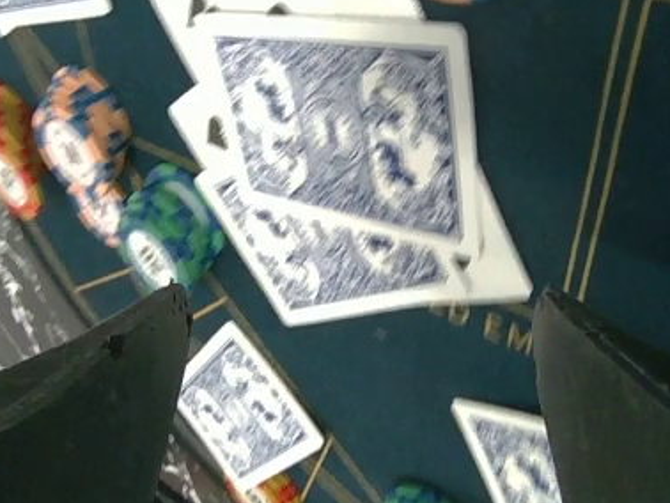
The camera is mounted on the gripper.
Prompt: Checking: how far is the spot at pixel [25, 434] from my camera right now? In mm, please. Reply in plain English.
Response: The depth is 82 mm.

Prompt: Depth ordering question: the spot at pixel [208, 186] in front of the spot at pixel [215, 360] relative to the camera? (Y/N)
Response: Y.

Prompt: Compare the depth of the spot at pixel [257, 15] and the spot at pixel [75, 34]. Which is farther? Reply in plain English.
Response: The spot at pixel [75, 34] is deeper.

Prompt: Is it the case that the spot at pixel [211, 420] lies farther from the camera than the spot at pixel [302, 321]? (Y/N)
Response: Y.

